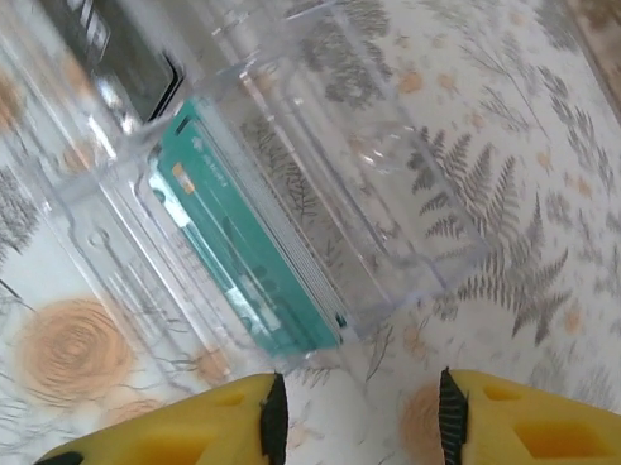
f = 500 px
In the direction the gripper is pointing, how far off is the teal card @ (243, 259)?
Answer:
~83mm
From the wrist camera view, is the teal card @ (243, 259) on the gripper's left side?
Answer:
Yes
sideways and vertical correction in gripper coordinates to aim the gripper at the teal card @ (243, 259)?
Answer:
Left 42mm / down 20mm
